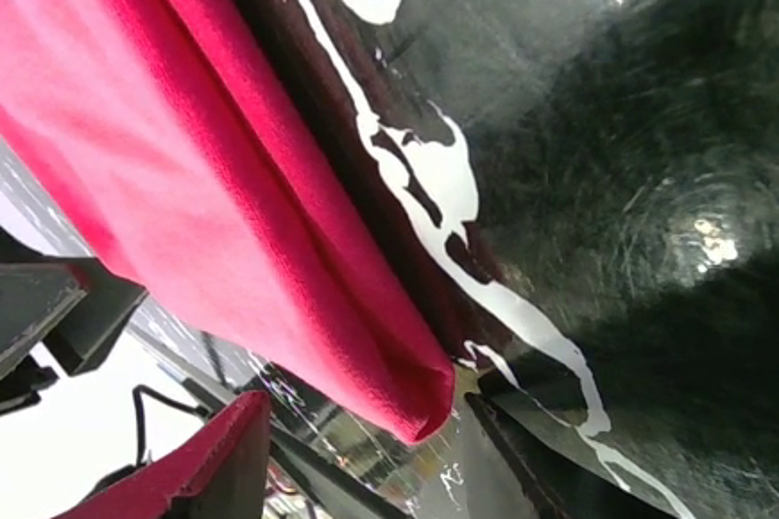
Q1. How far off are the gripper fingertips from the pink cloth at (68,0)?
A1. Around 9.2 cm, I'd say.

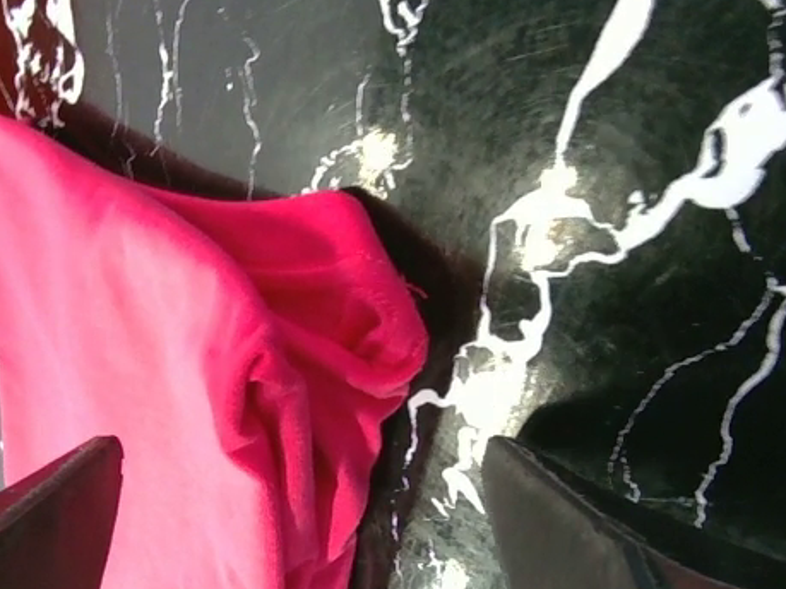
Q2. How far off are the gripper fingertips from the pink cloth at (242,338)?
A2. Around 2.8 cm, I'd say.

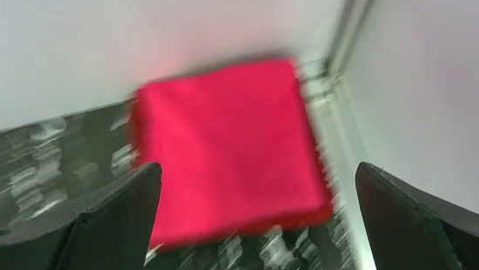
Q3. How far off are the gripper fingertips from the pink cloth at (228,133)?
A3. Around 30.6 cm, I'd say.

